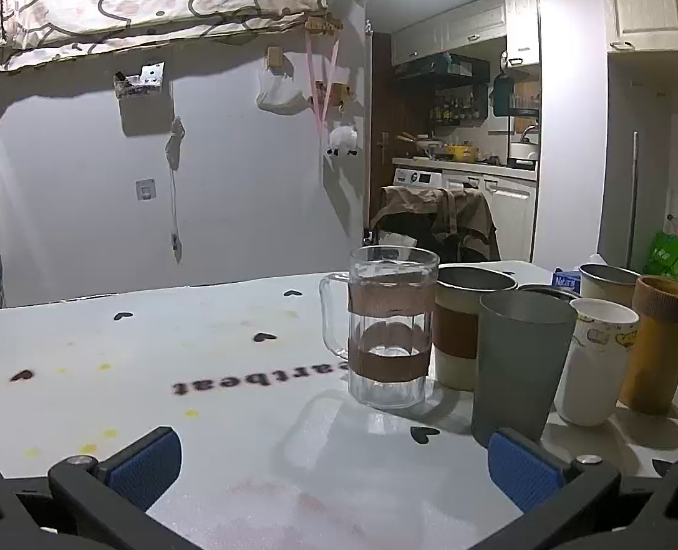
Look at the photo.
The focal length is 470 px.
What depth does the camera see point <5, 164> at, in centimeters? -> The depth of point <5, 164> is 104.9 cm.
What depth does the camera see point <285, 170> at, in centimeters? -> The depth of point <285, 170> is 134.2 cm.
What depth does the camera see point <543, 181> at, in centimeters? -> The depth of point <543, 181> is 204.2 cm.
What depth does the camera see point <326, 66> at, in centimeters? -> The depth of point <326, 66> is 128.6 cm.
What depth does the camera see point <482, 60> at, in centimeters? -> The depth of point <482, 60> is 286.0 cm.
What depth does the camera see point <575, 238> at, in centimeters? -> The depth of point <575, 238> is 188.2 cm.
